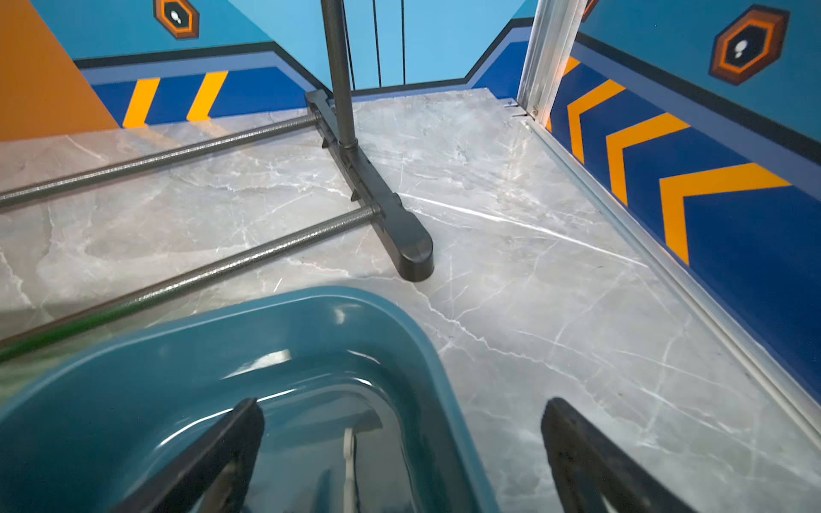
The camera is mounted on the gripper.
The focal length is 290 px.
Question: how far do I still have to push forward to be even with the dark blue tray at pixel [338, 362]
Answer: 2.1 in.

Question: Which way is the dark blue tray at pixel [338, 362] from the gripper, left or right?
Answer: Left.

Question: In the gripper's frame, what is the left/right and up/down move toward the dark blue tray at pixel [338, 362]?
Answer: 1.4 in left, 1.3 in down.

